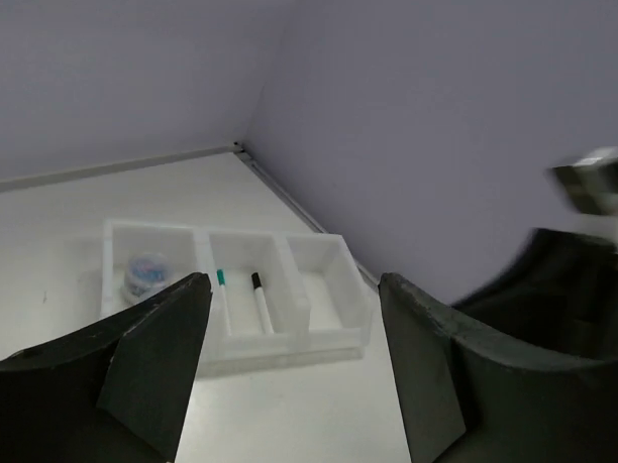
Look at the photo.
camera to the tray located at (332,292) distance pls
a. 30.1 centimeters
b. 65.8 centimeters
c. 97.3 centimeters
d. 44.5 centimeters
b
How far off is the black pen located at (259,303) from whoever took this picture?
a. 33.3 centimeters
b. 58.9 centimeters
b
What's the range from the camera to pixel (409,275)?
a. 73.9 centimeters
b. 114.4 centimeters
a
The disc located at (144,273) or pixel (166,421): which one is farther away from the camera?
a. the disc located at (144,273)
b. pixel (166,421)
a
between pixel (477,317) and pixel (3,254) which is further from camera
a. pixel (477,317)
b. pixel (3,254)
b
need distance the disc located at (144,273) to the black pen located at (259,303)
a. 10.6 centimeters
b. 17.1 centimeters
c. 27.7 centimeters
b
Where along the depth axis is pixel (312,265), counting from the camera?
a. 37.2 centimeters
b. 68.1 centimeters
b
